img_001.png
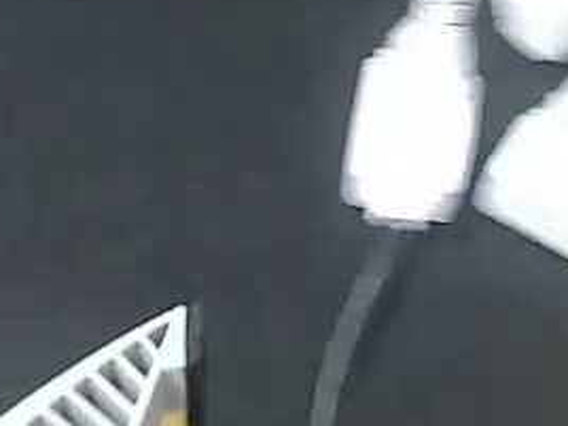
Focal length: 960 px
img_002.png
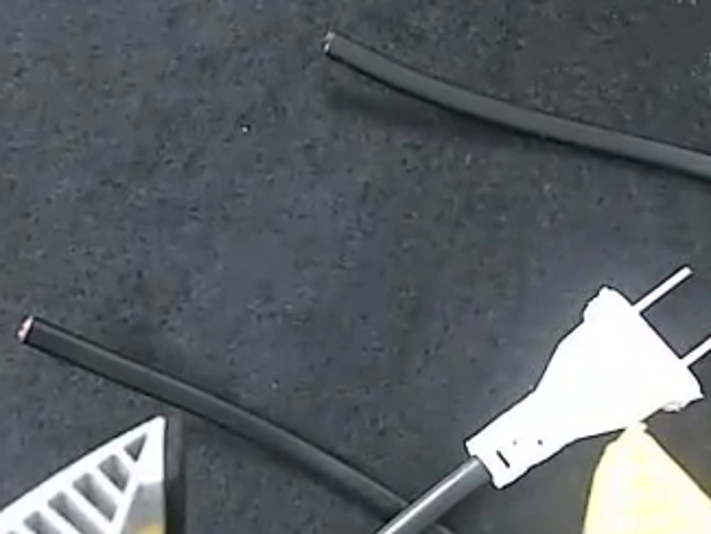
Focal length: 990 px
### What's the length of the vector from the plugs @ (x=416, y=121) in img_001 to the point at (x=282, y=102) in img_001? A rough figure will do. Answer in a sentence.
The actual distance between the plugs @ (x=416, y=121) in img_001 and the point at (x=282, y=102) in img_001 is close to 5 cm.

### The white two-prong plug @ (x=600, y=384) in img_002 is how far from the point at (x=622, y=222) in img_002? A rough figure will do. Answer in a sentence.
The distance from the point at (x=622, y=222) in img_002 to the white two-prong plug @ (x=600, y=384) in img_002 is 4 cm.

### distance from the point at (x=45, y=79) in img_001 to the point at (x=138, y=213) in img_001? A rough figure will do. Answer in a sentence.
The distance from the point at (x=45, y=79) in img_001 to the point at (x=138, y=213) in img_001 is 6 cm.

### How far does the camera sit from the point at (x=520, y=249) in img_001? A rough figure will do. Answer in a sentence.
Measured from the camera, the point at (x=520, y=249) in img_001 is 27 cm away.

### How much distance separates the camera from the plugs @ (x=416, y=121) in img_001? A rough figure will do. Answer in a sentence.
Measured from the camera, the plugs @ (x=416, y=121) in img_001 is 27 cm away.

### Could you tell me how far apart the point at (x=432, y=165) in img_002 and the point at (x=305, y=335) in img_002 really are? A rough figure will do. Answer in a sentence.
The point at (x=432, y=165) in img_002 and the point at (x=305, y=335) in img_002 sit about 4 cm from each other.

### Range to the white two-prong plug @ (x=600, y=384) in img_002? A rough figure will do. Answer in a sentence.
The z-distance from the camera to the white two-prong plug @ (x=600, y=384) in img_002 is 18 cm.

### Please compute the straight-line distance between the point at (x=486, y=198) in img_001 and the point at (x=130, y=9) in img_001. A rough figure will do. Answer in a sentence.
In the real scene, the point at (x=486, y=198) in img_001 and the point at (x=130, y=9) in img_001 are separated by 13 cm, point to point.

